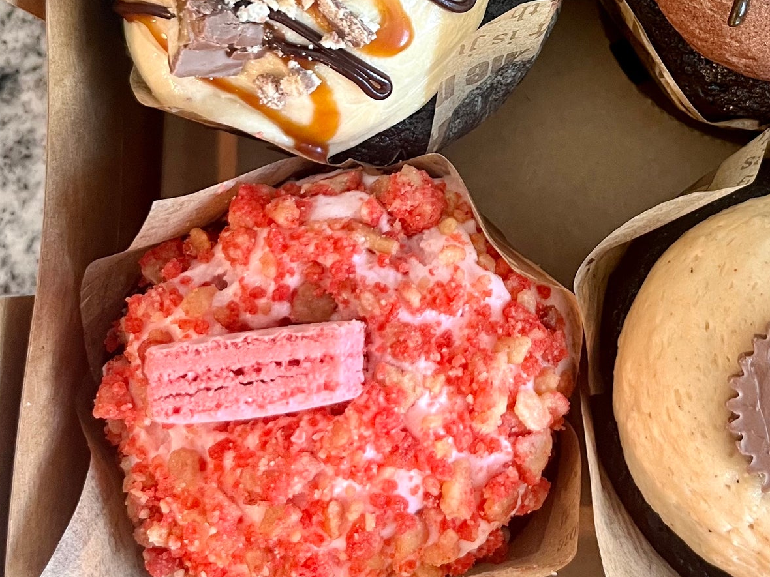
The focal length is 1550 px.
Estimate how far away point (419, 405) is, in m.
0.254
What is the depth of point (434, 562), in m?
0.258
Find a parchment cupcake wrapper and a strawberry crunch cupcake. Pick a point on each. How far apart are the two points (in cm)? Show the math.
Parchment cupcake wrapper: pixel (106, 525), depth ≈ 26.5 cm
Strawberry crunch cupcake: pixel (331, 397), depth ≈ 24.8 cm
Offset across the image ≈ 4.9 cm
Depth offset = 26.5 - 24.8 = 1.7 cm
Total distance = sqrt(offset across the image^2 + depth offset^2) = sqrt(4.9^2 + 1.7^2) = 5.2 cm
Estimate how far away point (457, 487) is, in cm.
25.5
